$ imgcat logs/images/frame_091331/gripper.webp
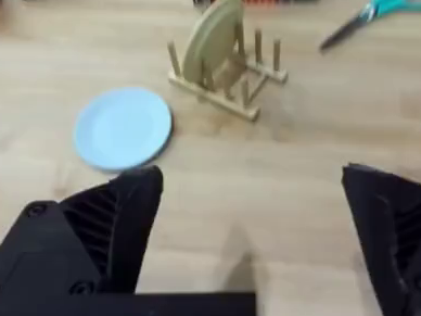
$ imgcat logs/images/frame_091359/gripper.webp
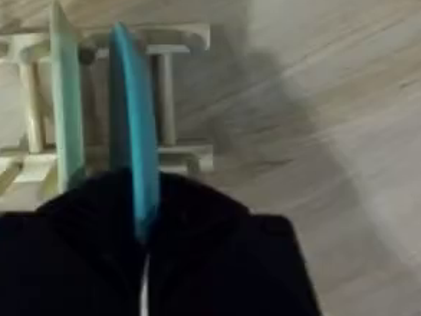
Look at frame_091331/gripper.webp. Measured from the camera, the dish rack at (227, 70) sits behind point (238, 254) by 10 centimeters.
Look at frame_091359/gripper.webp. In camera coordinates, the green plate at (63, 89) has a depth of 20 centimeters.
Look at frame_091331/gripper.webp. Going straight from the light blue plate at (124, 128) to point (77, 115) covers 7 centimeters.
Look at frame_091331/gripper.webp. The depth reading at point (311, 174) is 43 centimeters.
